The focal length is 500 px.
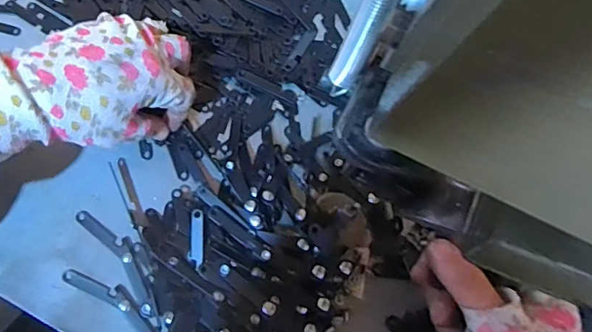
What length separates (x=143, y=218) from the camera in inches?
13.79

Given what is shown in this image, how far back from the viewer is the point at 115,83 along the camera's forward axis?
279 millimetres

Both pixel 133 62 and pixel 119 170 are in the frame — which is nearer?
pixel 133 62

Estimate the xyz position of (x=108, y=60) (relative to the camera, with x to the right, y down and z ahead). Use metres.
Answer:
(-0.113, -0.063, 0.281)

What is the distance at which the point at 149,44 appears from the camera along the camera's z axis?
303 mm

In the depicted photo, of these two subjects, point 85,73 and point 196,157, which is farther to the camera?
point 196,157

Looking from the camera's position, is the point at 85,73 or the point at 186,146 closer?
the point at 85,73

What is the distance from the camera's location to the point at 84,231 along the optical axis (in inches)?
13.39

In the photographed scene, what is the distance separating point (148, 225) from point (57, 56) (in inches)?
5.41

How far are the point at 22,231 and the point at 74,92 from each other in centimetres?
12.8

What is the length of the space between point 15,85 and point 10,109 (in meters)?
0.01

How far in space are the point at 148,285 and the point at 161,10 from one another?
0.22 metres

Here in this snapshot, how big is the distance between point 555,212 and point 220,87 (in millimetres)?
287

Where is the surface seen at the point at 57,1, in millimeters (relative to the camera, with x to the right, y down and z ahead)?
(-202, -139, 381)

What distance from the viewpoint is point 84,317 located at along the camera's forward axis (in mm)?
323

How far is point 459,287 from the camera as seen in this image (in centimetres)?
29.9

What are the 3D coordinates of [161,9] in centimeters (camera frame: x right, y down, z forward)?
(-11.2, -12.9, 38.8)

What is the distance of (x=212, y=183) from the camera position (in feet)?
1.21

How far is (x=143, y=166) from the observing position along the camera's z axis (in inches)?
14.25

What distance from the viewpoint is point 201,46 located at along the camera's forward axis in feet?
1.26
